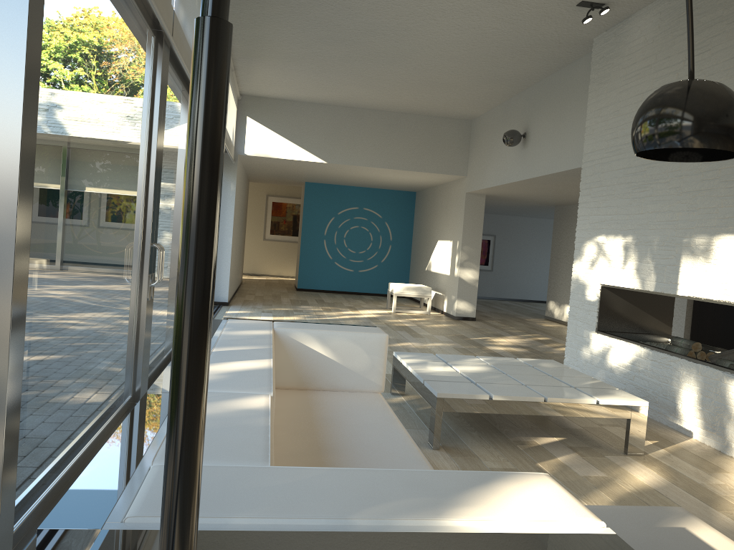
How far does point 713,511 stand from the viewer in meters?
2.82

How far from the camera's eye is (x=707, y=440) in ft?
12.7

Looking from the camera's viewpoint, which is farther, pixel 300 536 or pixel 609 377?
pixel 609 377

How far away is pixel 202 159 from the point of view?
0.41 metres

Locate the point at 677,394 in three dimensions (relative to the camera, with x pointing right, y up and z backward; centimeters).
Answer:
(204, -84, -419)

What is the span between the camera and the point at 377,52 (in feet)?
21.7

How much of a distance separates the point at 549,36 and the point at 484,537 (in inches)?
220

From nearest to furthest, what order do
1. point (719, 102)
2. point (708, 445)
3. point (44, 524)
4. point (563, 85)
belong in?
point (44, 524) → point (719, 102) → point (708, 445) → point (563, 85)

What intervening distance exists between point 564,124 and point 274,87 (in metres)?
3.92

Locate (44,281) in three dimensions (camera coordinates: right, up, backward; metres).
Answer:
(-0.99, -0.05, -1.95)

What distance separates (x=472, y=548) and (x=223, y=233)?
338 inches

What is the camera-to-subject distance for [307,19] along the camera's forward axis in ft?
18.9

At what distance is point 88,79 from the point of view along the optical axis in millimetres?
2254

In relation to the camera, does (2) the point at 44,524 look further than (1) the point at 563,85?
No

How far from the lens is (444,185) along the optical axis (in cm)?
1096

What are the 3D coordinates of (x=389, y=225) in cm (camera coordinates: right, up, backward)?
(46, 85, -1302)

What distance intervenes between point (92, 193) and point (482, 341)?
590 centimetres

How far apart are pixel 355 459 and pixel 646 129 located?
1.30 metres

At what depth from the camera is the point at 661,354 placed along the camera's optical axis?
439 centimetres

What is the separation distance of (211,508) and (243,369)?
994 millimetres

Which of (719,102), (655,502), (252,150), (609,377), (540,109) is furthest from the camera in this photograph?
(252,150)

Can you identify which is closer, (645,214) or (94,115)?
(94,115)

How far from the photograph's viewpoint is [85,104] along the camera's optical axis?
2242 millimetres
